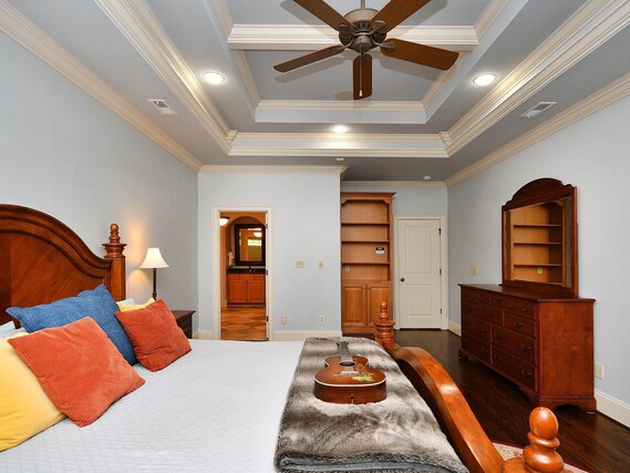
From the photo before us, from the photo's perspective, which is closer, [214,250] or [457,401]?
[457,401]

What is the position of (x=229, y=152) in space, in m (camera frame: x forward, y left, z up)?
(4.32, 1.10, 1.08)

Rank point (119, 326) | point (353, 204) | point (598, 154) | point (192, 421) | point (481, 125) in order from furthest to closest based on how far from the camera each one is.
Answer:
point (353, 204)
point (481, 125)
point (598, 154)
point (119, 326)
point (192, 421)

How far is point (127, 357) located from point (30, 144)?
1.36 metres

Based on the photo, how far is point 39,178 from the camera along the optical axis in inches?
80.3

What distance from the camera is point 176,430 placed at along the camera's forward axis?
122cm

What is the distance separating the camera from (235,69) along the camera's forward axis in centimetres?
281

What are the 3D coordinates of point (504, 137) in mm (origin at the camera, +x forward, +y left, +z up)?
(3653, -2084, 1084)

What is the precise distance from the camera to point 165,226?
12.6 feet

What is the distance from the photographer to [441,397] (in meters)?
1.35

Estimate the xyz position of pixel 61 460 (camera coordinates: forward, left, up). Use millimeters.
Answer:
(1072, 805, -711)

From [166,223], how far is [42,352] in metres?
2.71

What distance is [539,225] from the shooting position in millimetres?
3385

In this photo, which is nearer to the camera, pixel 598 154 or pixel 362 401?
pixel 362 401

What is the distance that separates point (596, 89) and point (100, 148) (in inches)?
153

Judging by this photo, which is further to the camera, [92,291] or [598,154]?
[598,154]

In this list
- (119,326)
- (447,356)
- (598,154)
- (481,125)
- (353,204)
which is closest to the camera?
(119,326)

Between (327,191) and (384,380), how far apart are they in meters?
3.77

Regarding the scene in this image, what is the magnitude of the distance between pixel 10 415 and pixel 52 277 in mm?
1127

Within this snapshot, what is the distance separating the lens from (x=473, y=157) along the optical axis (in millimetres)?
4401

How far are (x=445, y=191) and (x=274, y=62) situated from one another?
13.2 ft

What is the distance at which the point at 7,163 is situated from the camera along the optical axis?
183cm

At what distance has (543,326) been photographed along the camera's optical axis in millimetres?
2764
